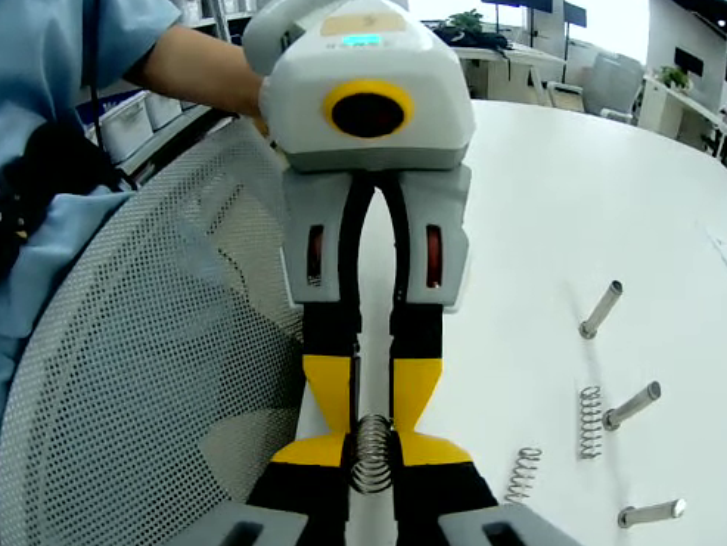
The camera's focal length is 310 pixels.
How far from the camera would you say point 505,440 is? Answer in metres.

Approx. 0.170 metres

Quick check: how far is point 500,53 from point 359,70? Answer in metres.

Approx. 2.137 metres

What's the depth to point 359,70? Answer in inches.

Approx. 3.0 inches

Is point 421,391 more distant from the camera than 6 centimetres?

Yes

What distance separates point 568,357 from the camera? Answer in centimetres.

Approx. 20.0 centimetres

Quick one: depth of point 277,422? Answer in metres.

Approx. 0.246 metres

